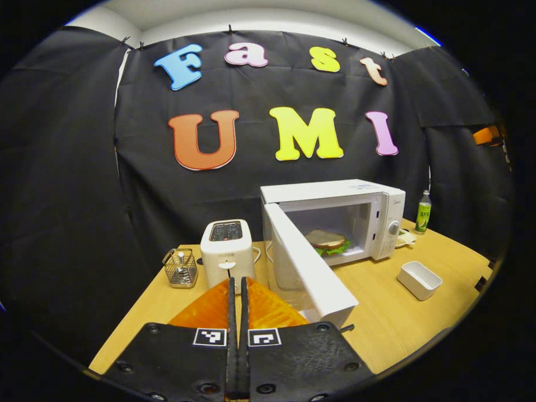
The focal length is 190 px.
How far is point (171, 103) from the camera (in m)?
0.700
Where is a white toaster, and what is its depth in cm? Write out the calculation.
Pixel: (225, 252)
Endpoints: (202, 259), (253, 254)
Size in the image = sqrt((253 - 202)**2 + (259 - 254)**2) = 51 px
True size ~ 11.0 cm
Distance = focal length * true size / size in the image = 190 * 11.0 / 51 = 41.0 cm
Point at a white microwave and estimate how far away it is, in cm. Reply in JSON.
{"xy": [338, 197], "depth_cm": 39.7}
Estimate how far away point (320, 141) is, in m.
0.796
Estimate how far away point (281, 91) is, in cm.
74.5
